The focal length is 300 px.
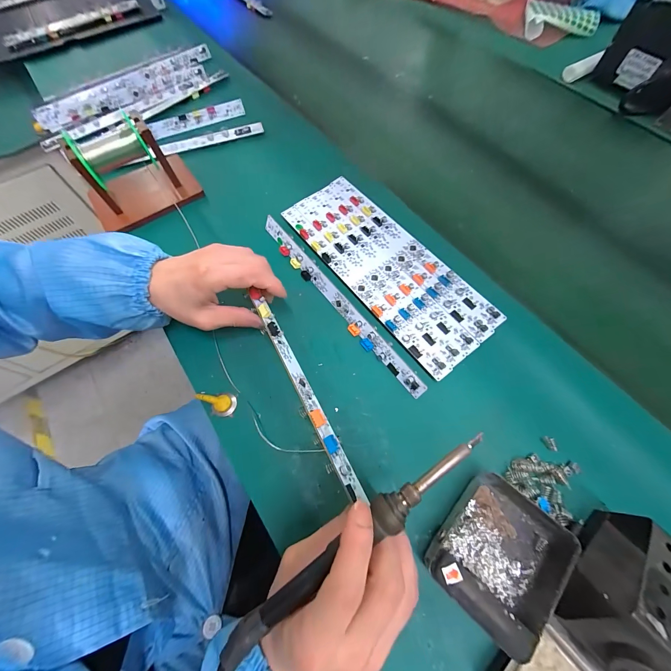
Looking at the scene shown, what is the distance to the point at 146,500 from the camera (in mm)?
371

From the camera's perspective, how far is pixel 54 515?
0.245 meters

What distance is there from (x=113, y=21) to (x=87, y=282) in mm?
810

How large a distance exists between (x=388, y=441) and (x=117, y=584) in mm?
251

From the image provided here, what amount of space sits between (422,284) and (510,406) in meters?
0.154

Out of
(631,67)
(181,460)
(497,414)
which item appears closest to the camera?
(497,414)

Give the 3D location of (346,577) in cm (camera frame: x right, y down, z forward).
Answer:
(0.6, 12.9, 15.8)

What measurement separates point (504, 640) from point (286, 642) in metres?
0.147

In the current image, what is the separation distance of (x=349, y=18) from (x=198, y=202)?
0.672 m

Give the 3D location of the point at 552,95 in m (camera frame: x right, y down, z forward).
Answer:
(0.380, -0.420, 0.518)

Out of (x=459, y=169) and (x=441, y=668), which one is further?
(x=459, y=169)

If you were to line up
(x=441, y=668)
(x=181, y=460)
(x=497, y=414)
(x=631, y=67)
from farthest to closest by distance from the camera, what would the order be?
1. (x=631, y=67)
2. (x=181, y=460)
3. (x=497, y=414)
4. (x=441, y=668)

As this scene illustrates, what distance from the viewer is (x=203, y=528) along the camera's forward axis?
0.372 metres

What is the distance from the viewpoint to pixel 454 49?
0.588 meters

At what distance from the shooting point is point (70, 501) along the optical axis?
0.867 ft

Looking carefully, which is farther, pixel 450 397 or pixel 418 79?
pixel 418 79

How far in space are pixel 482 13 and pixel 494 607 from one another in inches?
39.99

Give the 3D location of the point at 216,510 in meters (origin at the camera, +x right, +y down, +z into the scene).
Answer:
(-0.158, 0.233, 0.393)

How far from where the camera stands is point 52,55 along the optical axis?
0.627 metres

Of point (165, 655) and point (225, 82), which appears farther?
point (225, 82)

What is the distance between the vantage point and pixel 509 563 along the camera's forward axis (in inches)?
9.35

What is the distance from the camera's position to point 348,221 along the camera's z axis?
1.260ft

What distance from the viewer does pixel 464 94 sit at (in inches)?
21.47
